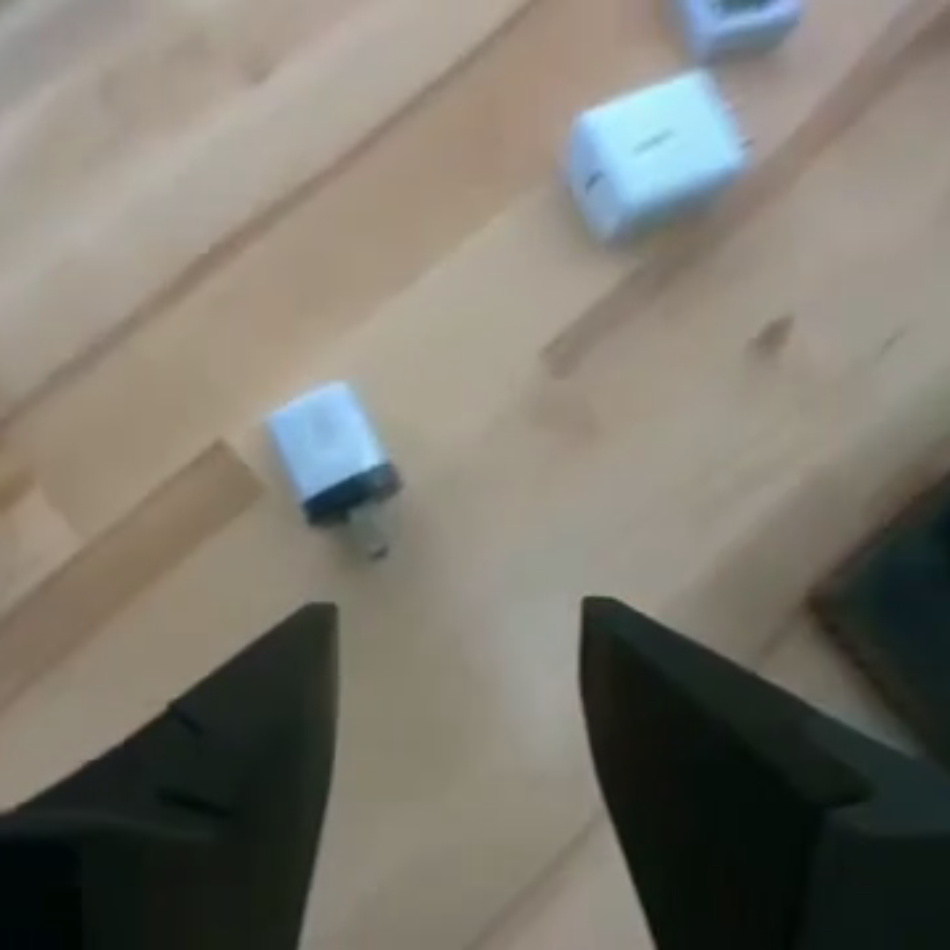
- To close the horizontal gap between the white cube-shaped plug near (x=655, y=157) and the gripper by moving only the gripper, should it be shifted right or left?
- right
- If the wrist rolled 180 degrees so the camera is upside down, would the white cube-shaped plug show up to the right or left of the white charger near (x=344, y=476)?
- left
